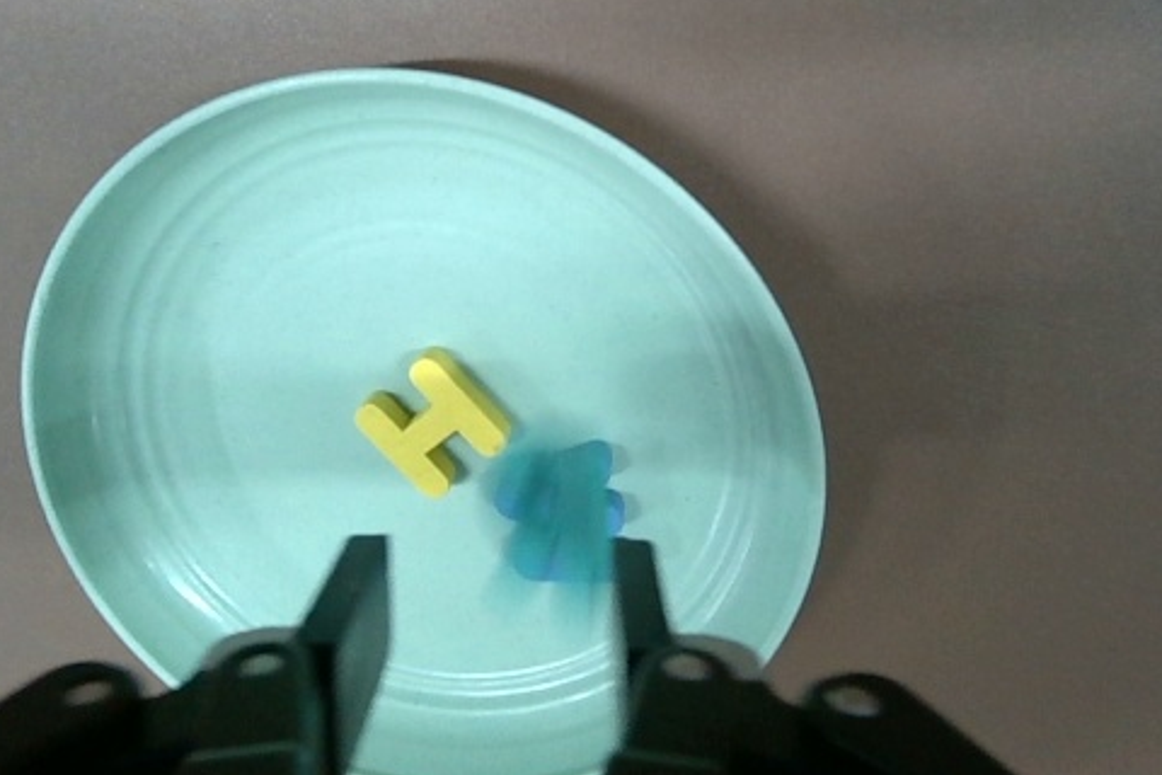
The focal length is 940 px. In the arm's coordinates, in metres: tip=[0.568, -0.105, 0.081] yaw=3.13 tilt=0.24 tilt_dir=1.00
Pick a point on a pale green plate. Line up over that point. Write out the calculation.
Pale green plate: at (163, 301)
Spot straight below the gripper: (556, 416)
Offset right in the picture: about -0.103 m
Offset up in the picture: about 0.029 m
Picture right, in the arm's axes = (cos(yaw), sin(yaw)) = (cos(3.13), sin(3.13)) = (-1.000, 0.012)
Picture up, in the arm's axes = (-sin(yaw), cos(yaw)) = (-0.012, -1.000)
Move = offset right * picture right + offset up * picture up = -0.103 * (-1.000, 0.012) + 0.029 * (-0.012, -1.000) = (0.103, -0.030) m
Goal = tip + move = (0.568, -0.105) + (0.103, -0.030) = (0.671, -0.135) m
Length of the move = sqrt(0.103^2 + (-0.030)^2) = 0.107 m
Lined up before moving (within 0.02 m)? 0.107 >= 0.02, so no
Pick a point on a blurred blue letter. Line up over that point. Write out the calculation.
Blurred blue letter: at (565, 507)
Spot straight below the gripper: (556, 416)
Offset right in the picture: about 0.002 m
Offset up in the picture: about -0.024 m
Picture right, in the arm's axes = (cos(yaw), sin(yaw)) = (cos(3.13), sin(3.13)) = (-1.000, 0.012)
Picture up, in the arm's axes = (-sin(yaw), cos(yaw)) = (-0.012, -1.000)
Move = offset right * picture right + offset up * picture up = 0.002 * (-1.000, 0.012) + (-0.024) * (-0.012, -1.000) = (-0.002, 0.024) m
Goal = tip + move = (0.568, -0.105) + (-0.002, 0.024) = (0.566, -0.081) m
Length of the move = sqrt((-0.002)^2 + 0.024^2) = 0.024 m
Lined up before moving (within 0.02 m)? 0.024 >= 0.02, so no
